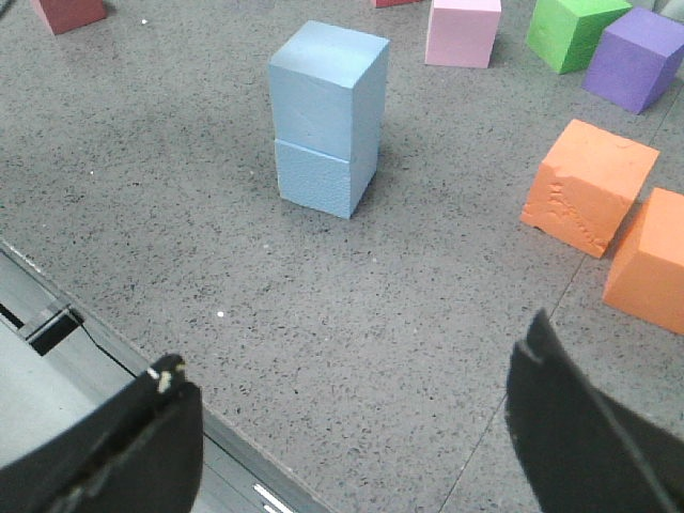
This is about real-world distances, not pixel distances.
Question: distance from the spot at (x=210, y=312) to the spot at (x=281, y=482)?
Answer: roughly 11.7 cm

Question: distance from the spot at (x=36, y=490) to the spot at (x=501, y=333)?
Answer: roughly 31.3 cm

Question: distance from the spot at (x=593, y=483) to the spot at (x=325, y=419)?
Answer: roughly 24.2 cm

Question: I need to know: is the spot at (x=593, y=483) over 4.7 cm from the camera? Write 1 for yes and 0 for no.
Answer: 1

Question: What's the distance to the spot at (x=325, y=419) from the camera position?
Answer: That's 30.8 cm.

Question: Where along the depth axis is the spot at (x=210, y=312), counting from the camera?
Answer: It's 35.4 cm away.

